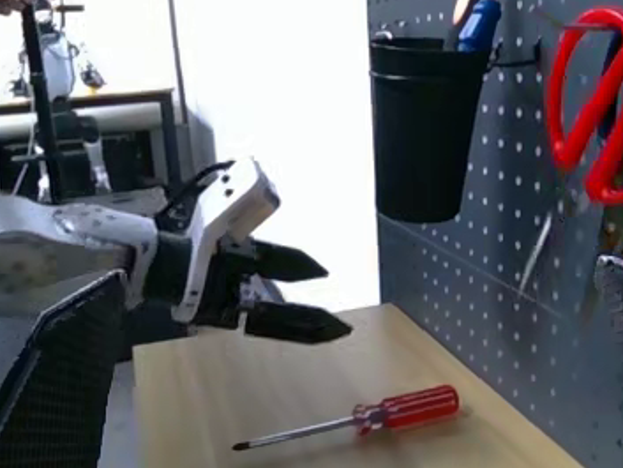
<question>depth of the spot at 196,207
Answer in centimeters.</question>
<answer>43.9 cm</answer>
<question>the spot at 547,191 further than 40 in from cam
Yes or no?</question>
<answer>no</answer>
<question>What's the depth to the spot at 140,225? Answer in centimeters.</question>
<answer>42.4 cm</answer>
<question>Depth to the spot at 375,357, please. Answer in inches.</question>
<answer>27.3 in</answer>
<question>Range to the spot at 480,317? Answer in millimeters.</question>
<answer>595 mm</answer>
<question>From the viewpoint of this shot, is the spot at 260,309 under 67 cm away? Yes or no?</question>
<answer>yes</answer>
